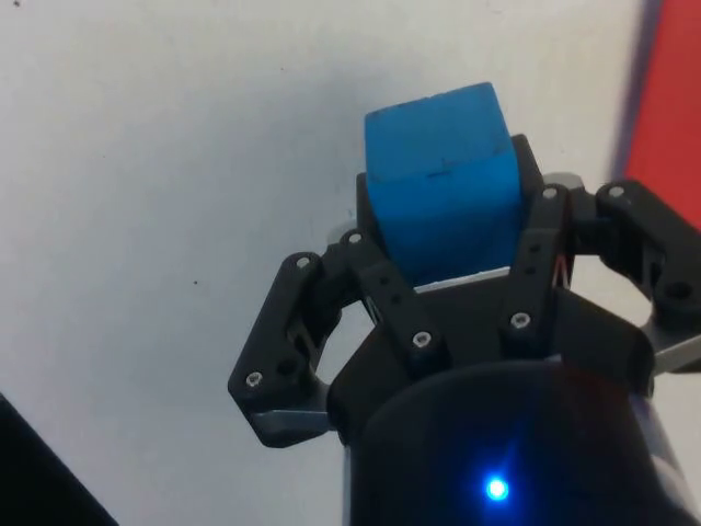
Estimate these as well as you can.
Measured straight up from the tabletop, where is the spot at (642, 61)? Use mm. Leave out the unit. 0
